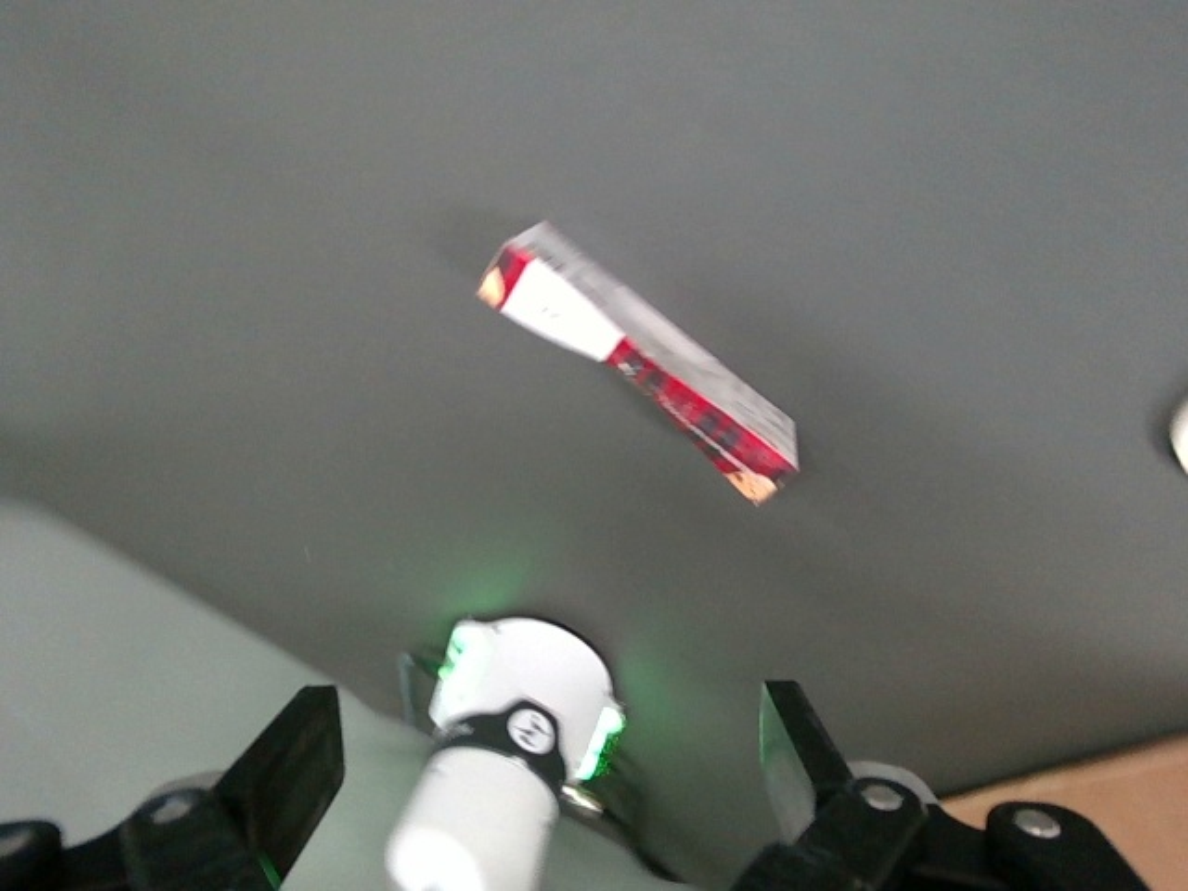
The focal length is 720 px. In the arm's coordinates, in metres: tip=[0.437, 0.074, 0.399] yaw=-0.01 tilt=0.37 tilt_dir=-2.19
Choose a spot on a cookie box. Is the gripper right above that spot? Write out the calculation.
Cookie box: at (637, 362)
Going straight down, the gripper lands at: (700, 281)
Offset right in the image ≈ -0.031 m
Offset up in the image ≈ -0.036 m
Image right, in the arm's axes = (cos(yaw), sin(yaw)) = (cos(-0.01), sin(-0.01)) = (1.000, -0.010)
Image up, in the arm's axes = (-sin(yaw), cos(yaw)) = (0.010, 1.000)
Move = offset right × image right + offset up × image up = -0.031 × (1.000, -0.010) + (-0.036) × (0.010, 1.000) = (-0.031, -0.036) m
Target = tip + move = (0.437, 0.074) + (-0.031, -0.036) = (0.406, 0.038) m
Length of the move = √((-0.031)² + (-0.036)²) = 0.048 m
Lined up (within 0.02 m)? 0.048 ≥ 0.02, so no
